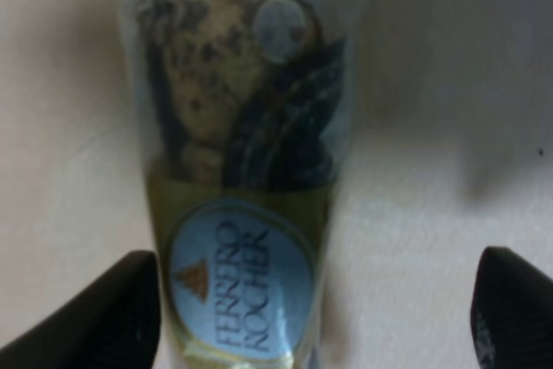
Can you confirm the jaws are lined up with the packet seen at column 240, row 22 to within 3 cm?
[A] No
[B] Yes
A
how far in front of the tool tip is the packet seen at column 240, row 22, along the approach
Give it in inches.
0.4 in
